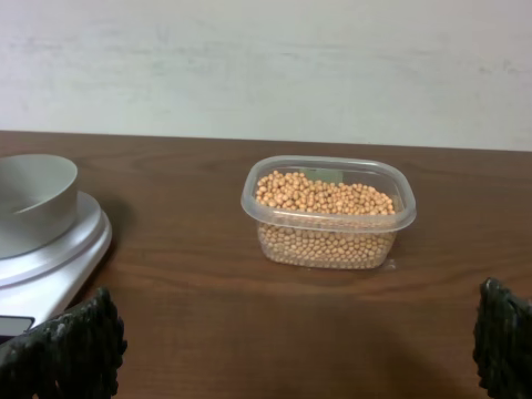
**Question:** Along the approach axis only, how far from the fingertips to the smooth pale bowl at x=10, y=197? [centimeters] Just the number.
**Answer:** 24.6

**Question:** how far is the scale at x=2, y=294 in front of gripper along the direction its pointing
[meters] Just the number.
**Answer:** 0.154

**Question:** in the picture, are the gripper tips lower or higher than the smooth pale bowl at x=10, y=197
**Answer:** lower

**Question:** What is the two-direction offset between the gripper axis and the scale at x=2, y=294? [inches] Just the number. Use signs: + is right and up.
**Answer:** -9.2, -4.7

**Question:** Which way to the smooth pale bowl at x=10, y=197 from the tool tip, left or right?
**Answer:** left

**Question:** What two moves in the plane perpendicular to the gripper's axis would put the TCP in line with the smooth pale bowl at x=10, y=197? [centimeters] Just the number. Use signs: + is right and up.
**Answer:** -27.9, -7.5

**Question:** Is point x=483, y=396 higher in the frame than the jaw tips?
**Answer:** no

